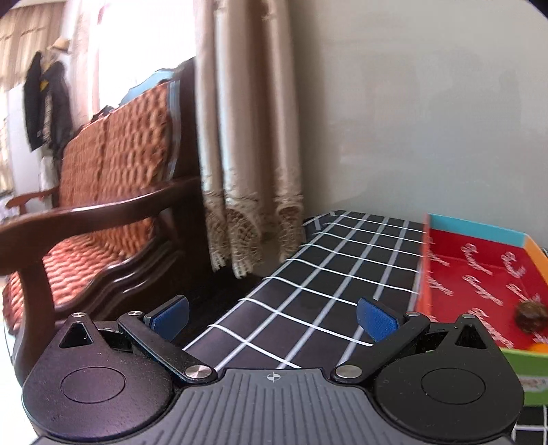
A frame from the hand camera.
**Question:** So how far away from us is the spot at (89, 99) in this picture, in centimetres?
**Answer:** 119 centimetres

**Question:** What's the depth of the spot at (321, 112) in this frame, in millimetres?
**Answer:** 506 millimetres

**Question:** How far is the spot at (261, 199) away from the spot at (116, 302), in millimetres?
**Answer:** 390 millimetres

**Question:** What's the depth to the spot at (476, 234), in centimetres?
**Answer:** 27 centimetres

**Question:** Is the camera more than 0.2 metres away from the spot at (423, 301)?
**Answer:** no

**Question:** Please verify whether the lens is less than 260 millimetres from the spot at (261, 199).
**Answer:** no

